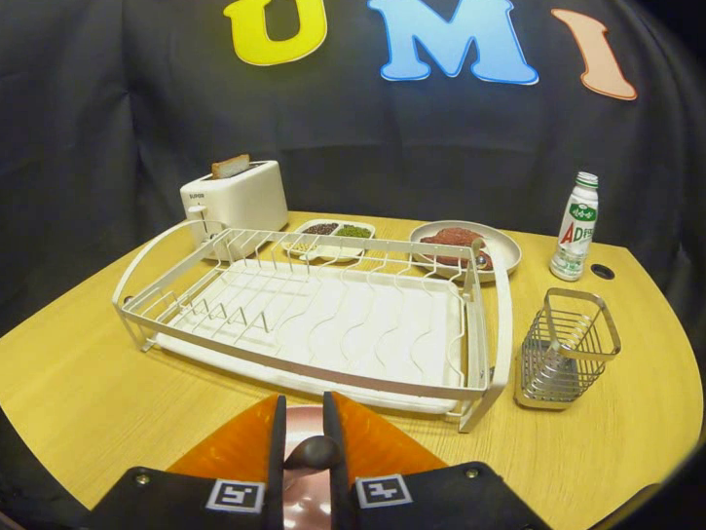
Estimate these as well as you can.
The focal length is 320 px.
Q: Can the camera see the wooden counter right now?
A: yes
Q: Depth check: which is nearer the camera, the spot at (63, 102) or the spot at (442, 331)?
A: spot at (442, 331)
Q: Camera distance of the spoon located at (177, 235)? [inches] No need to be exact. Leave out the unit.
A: no spoon visible
Q: The white toaster — depth? [inches] No need to be exact. Leave out the unit.
A: 20
Q: Depth-wise, the spot at (161, 482) or the spot at (287, 357): which comes first?
A: spot at (161, 482)
